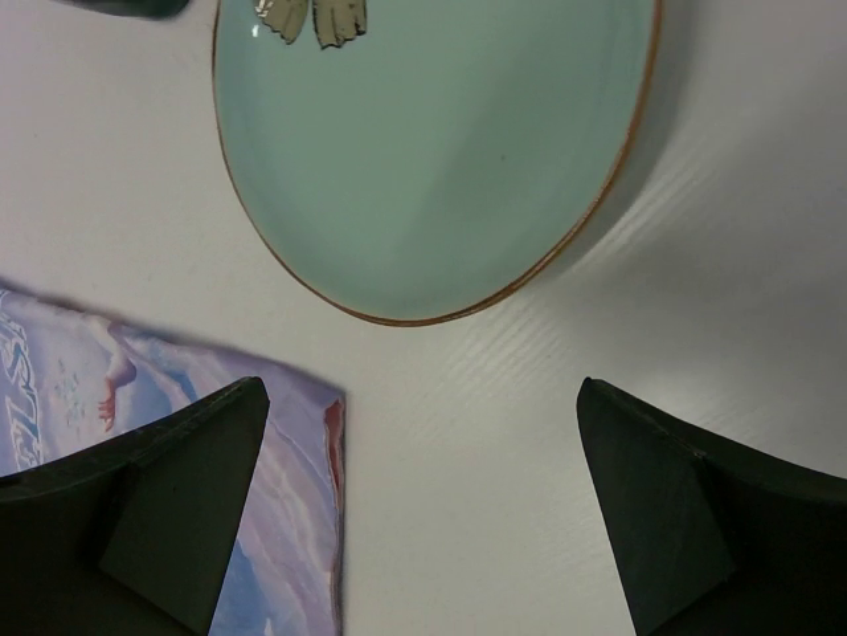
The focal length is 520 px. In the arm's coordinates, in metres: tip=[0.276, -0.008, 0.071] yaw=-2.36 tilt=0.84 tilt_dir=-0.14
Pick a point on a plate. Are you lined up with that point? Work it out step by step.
Plate: pixel (418, 164)
Spot straight below the gripper: (523, 333)
Error right in the picture: about -0.044 m
Error up in the picture: about 0.066 m
Picture right, in the arm's axes = (cos(yaw), sin(yaw)) = (cos(-2.36), sin(-2.36)) = (-0.710, -0.704)
Picture up, in the arm's axes = (-sin(yaw), cos(yaw)) = (0.704, -0.710)
Move = error right * picture right + error up * picture up = -0.044 * (-0.710, -0.704) + 0.066 * (0.704, -0.710) = (0.078, -0.016) m
New position = tip + move = (0.276, -0.008) + (0.078, -0.016) = (0.354, -0.024) m
Length of the move = sqrt(0.078^2 + (-0.016)^2) = 0.080 m
Lined up (within 0.02 m)? 0.080 >= 0.02, so no
